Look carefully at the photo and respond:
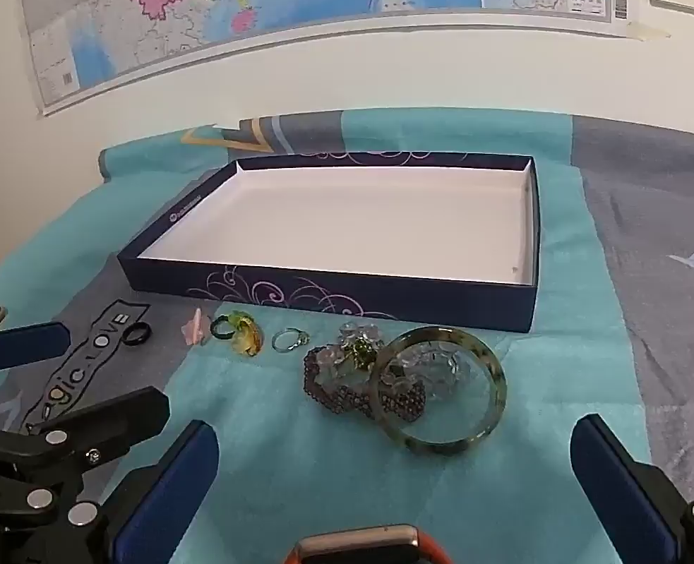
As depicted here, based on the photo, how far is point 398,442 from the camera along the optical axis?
179 millimetres

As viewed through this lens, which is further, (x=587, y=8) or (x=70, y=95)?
(x=70, y=95)

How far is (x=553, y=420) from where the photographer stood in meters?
0.173

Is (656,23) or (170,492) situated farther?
(656,23)

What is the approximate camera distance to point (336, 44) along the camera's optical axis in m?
0.442

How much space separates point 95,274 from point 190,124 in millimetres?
300

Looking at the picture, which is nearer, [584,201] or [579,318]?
[579,318]

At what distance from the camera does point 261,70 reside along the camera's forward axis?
48.9 cm

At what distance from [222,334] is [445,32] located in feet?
1.221

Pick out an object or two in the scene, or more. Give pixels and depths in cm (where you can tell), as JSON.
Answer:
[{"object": "green bangle", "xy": [446, 436]}, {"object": "purple beaded bracelet", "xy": [347, 401]}, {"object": "shallow box", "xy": [277, 302], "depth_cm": 27.0}]

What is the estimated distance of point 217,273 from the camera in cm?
27.3

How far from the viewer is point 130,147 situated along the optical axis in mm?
600

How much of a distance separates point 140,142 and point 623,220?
0.644 metres

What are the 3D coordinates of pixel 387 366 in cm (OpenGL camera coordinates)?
(1.9, -4.0, -20.5)

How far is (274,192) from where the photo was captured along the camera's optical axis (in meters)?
0.419

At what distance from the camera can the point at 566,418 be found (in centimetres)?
17.1

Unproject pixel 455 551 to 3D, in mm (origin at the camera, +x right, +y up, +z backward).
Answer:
(39, -101, -136)

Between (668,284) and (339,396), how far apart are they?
8.61 inches
